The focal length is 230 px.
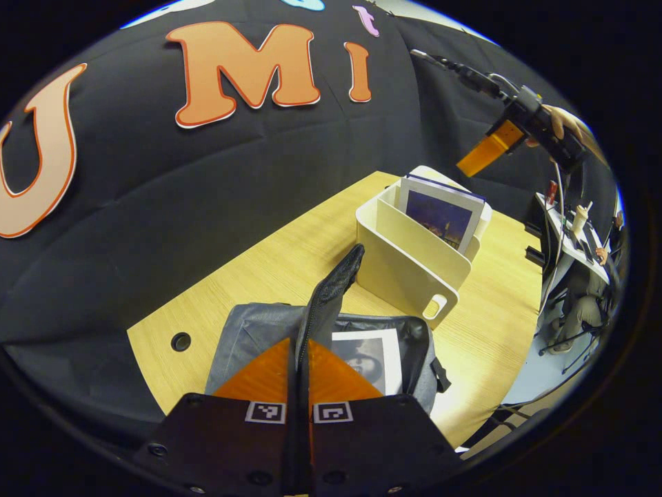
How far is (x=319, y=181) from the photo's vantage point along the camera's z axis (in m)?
0.667

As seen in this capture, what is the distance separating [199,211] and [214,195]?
50mm

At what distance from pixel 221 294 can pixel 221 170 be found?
328mm

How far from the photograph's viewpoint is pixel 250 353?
1.085 ft

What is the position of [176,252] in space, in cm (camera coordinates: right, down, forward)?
(-33.5, 0.8, 39.6)

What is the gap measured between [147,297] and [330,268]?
0.463 meters

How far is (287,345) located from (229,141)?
1.391 ft

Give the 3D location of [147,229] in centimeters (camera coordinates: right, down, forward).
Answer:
(-34.4, -4.5, 31.2)

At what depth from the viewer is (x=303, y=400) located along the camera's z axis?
70mm

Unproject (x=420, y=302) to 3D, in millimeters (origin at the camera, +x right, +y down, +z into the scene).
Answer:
(171, 111, 378)

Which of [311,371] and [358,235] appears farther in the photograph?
[358,235]

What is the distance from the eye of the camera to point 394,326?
365 mm

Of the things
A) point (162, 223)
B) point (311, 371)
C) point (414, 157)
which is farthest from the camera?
point (414, 157)

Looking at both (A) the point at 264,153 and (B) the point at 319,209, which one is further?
(B) the point at 319,209

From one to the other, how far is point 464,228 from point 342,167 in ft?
1.652

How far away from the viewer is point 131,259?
1.002 ft

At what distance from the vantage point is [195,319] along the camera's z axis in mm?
414

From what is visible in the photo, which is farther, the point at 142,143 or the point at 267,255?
the point at 267,255

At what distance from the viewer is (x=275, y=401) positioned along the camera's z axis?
0.067 m

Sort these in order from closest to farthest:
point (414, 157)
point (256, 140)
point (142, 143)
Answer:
point (142, 143) → point (256, 140) → point (414, 157)

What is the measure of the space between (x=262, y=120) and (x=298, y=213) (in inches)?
13.53

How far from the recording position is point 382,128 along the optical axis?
0.779 meters

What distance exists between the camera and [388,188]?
45.1 centimetres
